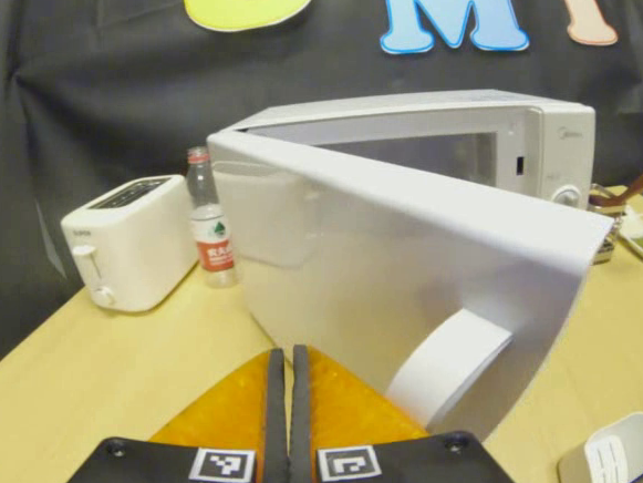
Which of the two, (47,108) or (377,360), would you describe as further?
(47,108)

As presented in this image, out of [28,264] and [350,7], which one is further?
[28,264]

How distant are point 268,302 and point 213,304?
0.210 m

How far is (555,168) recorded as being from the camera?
342mm

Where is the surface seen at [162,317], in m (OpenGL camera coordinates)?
(-0.235, -0.138, -0.487)

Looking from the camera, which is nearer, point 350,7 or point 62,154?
point 350,7

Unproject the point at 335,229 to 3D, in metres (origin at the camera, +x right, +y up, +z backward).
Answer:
(0.008, 0.007, -0.189)

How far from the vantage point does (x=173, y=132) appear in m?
0.705

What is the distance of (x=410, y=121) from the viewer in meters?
0.337

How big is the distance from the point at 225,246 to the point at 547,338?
493 millimetres

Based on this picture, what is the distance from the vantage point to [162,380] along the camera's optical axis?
365 millimetres

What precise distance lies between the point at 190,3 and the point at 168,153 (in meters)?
0.398

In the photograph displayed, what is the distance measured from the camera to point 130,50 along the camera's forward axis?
0.597 meters

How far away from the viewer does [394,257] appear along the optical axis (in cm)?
15.4

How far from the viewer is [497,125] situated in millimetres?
337

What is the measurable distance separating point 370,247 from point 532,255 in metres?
0.083

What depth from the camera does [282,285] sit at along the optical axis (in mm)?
289

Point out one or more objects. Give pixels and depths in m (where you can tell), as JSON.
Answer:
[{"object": "white toaster", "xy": [125, 240], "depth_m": 0.437}, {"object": "water bottle", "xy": [208, 218]}, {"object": "wooden table", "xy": [97, 373], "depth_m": 0.363}, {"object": "white dish", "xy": [609, 464]}, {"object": "white microwave", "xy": [463, 124], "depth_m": 0.338}]
